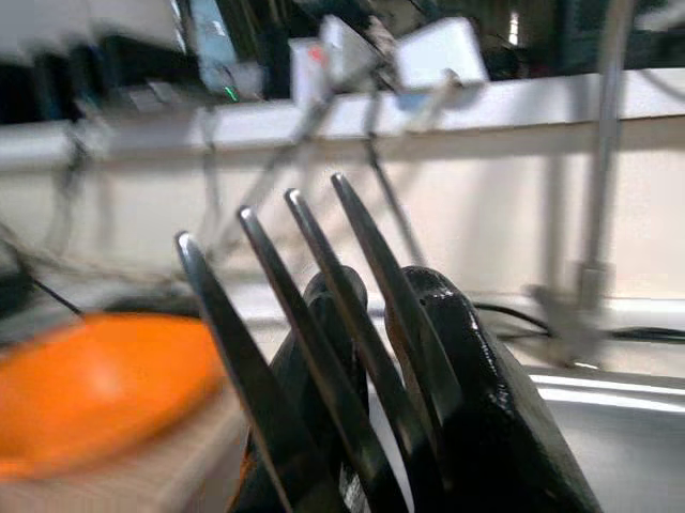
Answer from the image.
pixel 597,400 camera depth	34 centimetres.
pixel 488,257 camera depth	43 centimetres.
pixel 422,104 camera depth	36 centimetres.
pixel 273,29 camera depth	46 centimetres.
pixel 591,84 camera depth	34 centimetres.
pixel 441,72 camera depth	35 centimetres.
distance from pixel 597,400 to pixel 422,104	28 centimetres.
